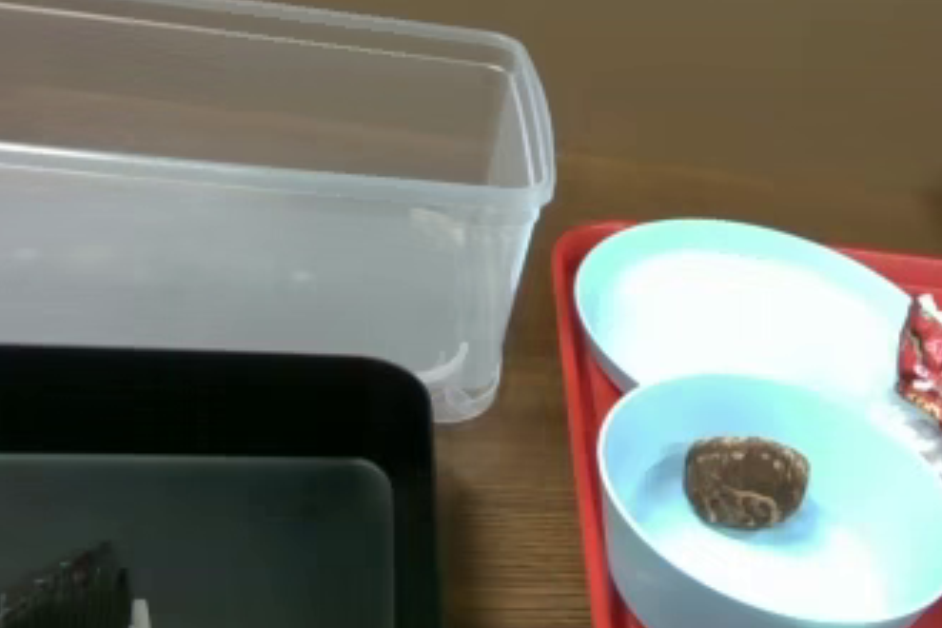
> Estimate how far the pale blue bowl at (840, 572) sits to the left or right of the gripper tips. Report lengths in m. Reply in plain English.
It comes to 0.088 m to the right.
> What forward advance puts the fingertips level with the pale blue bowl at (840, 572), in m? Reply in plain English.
0.174 m or so.
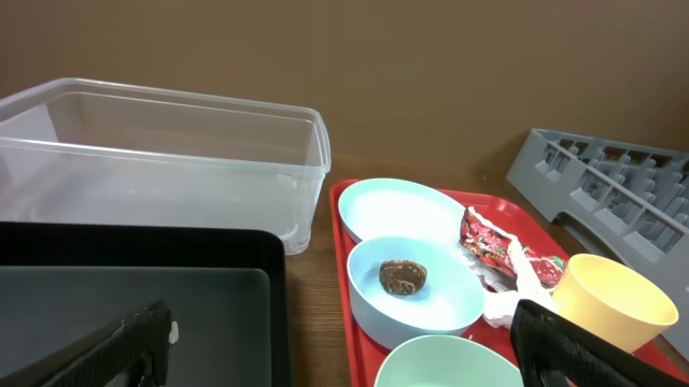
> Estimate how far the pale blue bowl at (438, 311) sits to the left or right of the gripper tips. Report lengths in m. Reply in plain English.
It comes to 0.088 m to the right.
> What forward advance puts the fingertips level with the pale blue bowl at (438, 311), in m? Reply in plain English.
0.174 m or so.
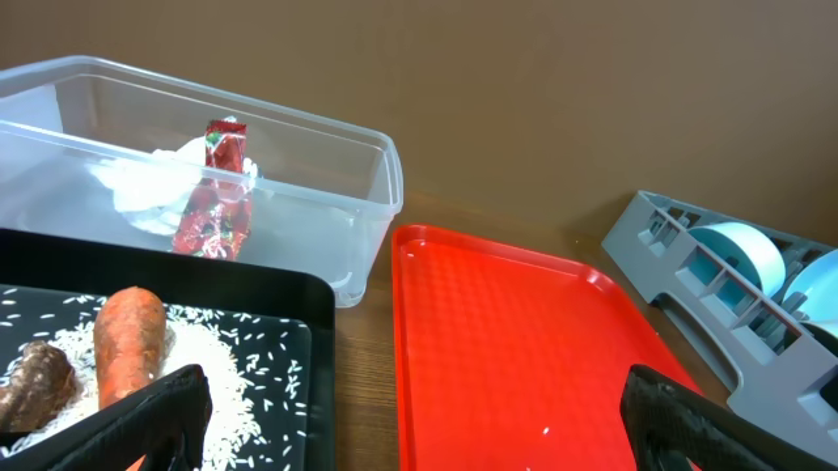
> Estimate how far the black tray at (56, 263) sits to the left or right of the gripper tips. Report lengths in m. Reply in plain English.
It comes to 0.245 m to the left.
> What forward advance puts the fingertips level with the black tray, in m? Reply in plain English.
0.176 m or so.
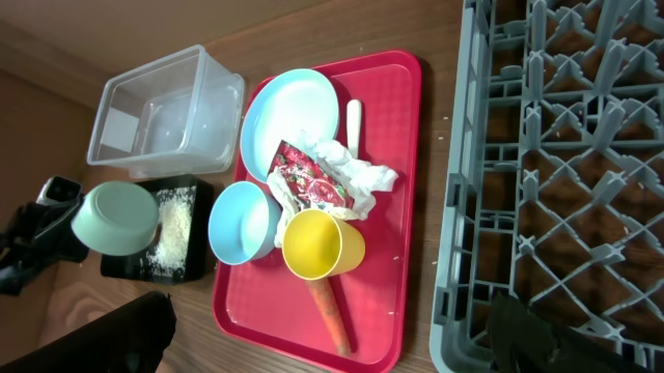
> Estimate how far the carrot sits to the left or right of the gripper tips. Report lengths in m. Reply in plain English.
It comes to 0.009 m to the left.
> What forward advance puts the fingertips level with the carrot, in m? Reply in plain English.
0.238 m or so.
